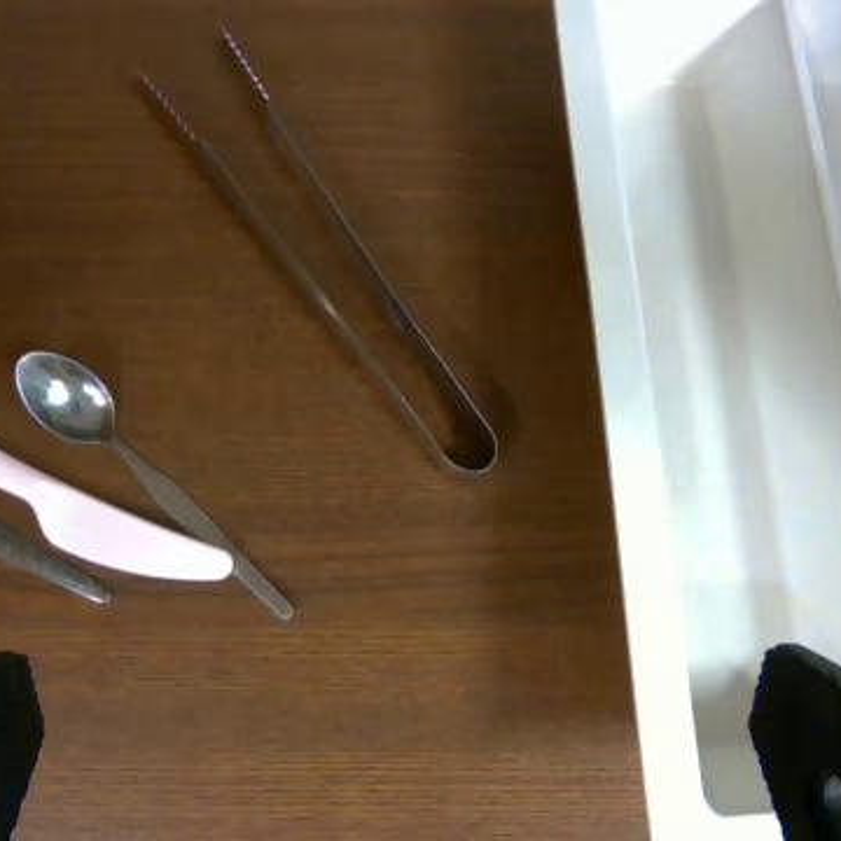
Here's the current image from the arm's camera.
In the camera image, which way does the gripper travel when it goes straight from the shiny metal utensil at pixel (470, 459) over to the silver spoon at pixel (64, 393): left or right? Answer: left
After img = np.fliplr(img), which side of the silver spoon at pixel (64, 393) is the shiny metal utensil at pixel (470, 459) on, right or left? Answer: left
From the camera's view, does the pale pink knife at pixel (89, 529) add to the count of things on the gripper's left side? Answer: yes
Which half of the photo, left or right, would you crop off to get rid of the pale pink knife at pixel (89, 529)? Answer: left
